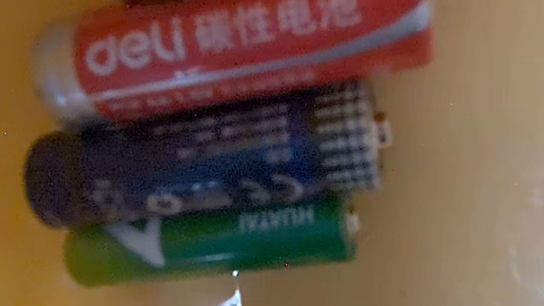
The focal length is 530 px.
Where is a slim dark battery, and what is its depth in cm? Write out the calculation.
Position in the image: (288, 149)
Edge pixels: (198, 112), (215, 209)
Apparent size = √((215 - 198)² + (209 - 112)²) = 98 px
Actual size ≈ 1.1 cm
Distance = focal length × actual size / apparent size = 530 × 1.1 / 98 = 5.9 cm
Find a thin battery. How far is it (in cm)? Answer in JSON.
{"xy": [266, 238], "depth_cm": 6.6}
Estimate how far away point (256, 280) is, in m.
0.082
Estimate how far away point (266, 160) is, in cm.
6.1
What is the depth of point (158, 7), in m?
0.060
